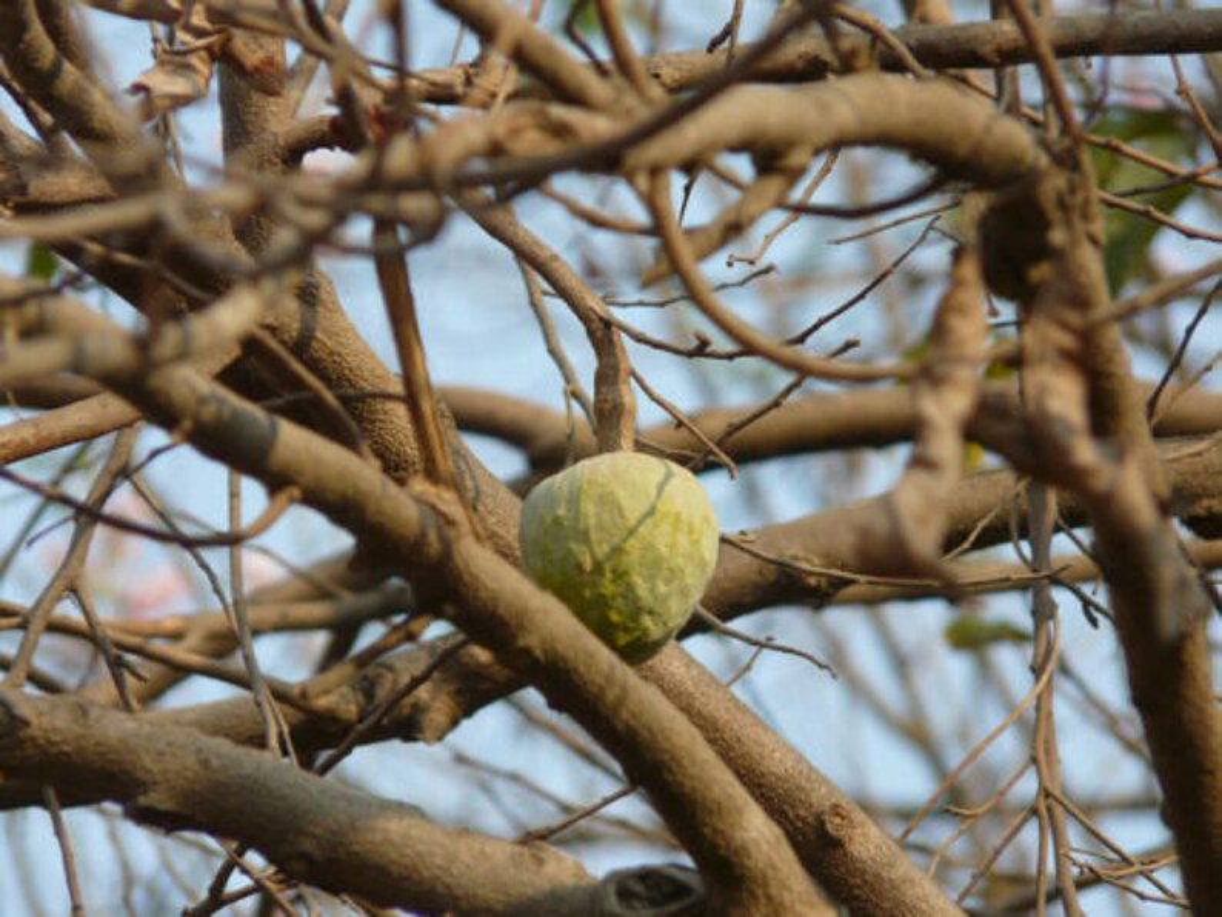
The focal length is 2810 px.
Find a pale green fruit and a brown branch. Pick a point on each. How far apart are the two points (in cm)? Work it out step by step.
Pale green fruit: pixel (622, 546), depth ≈ 109.4 cm
Brown branch: pixel (505, 625), depth ≈ 99.0 cm
Gap across the image ≈ 4.8 cm
Depth gap = 109.4 − 99.0 = 10.4 cm
Distance = √(gap across the image² + depth gap²) = √(4.8² + 10.4²) = 11.5 cm
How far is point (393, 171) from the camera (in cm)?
82.1
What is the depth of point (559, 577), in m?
1.099
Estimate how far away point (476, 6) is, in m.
0.955
